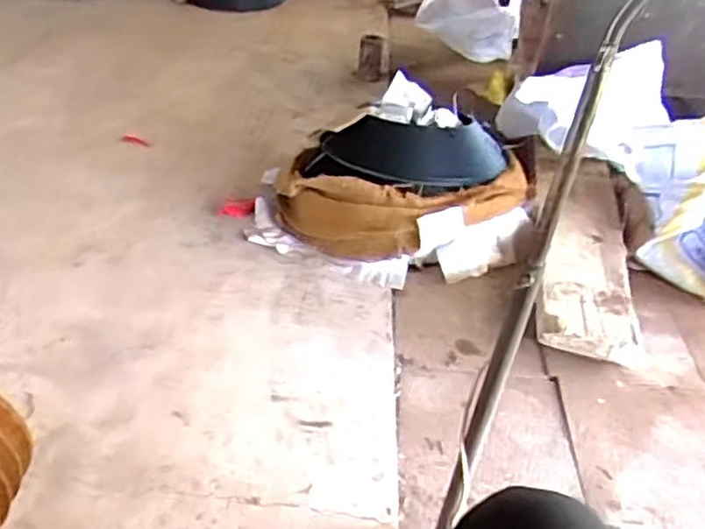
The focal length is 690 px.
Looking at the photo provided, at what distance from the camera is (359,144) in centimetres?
150.9

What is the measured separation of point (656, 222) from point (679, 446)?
1.702ft

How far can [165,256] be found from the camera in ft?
4.998

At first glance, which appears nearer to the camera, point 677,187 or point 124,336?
point 124,336

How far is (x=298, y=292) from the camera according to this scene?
1.456 metres

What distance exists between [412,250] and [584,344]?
16.06 inches

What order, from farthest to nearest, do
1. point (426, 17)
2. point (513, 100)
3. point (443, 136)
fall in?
point (426, 17), point (513, 100), point (443, 136)

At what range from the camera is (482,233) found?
152.3 centimetres

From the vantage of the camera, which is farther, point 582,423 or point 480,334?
point 480,334

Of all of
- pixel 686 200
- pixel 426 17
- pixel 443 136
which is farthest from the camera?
pixel 426 17

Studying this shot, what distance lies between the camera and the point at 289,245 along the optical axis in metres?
1.568

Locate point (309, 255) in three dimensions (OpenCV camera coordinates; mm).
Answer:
(-96, -21, 1548)

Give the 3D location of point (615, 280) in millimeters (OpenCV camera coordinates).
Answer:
(541, 33, 1411)

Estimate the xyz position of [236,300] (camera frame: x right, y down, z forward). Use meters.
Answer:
(-0.240, 0.075, 1.414)

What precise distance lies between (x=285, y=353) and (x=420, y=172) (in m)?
0.545

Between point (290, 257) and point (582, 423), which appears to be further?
point (290, 257)

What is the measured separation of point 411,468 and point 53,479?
553 millimetres

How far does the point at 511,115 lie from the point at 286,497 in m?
1.174

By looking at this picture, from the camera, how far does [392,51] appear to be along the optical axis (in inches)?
94.05

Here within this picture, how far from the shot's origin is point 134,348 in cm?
128.5

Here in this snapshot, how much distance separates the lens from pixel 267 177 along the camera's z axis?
1791 mm

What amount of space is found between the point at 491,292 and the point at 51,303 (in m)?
0.928

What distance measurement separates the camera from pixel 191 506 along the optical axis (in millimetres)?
1030
